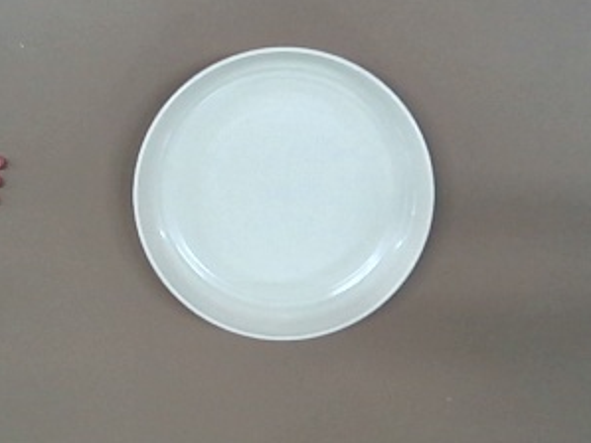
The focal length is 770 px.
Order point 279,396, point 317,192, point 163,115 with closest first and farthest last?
point 163,115, point 317,192, point 279,396

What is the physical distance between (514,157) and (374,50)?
121mm

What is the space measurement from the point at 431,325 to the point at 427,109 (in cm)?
15.5

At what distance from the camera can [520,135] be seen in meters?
0.523

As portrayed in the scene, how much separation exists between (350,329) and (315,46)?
0.201m

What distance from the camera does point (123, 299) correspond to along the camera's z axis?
54.5 centimetres

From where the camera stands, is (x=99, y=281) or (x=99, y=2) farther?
(x=99, y=281)

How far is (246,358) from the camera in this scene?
559 millimetres

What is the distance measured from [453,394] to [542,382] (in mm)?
66

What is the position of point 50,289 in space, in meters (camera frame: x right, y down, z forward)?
(-0.175, 0.049, 0.541)

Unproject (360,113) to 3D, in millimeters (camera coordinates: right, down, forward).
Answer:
(42, -71, 506)

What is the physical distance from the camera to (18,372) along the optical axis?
0.557 metres

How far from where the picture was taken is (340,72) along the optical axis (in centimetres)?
49.1

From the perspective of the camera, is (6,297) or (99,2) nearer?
(99,2)

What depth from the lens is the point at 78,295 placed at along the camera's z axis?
0.543 meters

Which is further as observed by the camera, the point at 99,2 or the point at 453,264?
the point at 453,264

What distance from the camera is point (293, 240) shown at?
0.532 m

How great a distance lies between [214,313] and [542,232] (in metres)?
0.236

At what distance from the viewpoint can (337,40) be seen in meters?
0.504

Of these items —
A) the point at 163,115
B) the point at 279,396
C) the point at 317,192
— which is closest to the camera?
the point at 163,115

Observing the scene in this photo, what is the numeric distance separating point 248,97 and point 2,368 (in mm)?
269

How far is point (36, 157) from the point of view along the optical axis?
51.7cm

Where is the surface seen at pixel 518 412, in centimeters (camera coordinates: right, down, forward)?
(16.5, 14.1, 57.4)
